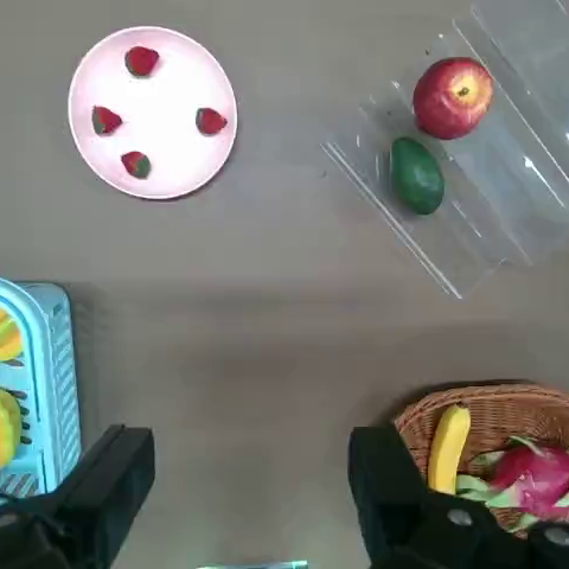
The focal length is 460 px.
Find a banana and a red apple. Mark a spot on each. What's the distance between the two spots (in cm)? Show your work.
Banana: pixel (447, 445), depth ≈ 64.1 cm
Red apple: pixel (452, 97), depth ≈ 44.9 cm
Gap across the image ≈ 41.2 cm
Depth gap = 64.1 − 44.9 = 19.2 cm
Total distance = √(gap across the image² + depth gap²) = √(41.2² + 19.2²) = 45.5 cm
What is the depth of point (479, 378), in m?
0.69
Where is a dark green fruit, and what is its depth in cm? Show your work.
Position in the image: (416, 177)
Edges: (399, 138), (431, 213)
Apparent size = √((431 − 399)² + (213 − 138)²) = 82 px
True size ≈ 9.8 cm
Distance from the camera = focal length × true size ÷ apparent size = 460 × 9.8 ÷ 82 = 55.0 cm
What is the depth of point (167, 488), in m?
0.67
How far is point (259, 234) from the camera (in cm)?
61.3
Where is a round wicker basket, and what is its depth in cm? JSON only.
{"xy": [541, 409], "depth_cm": 68.2}
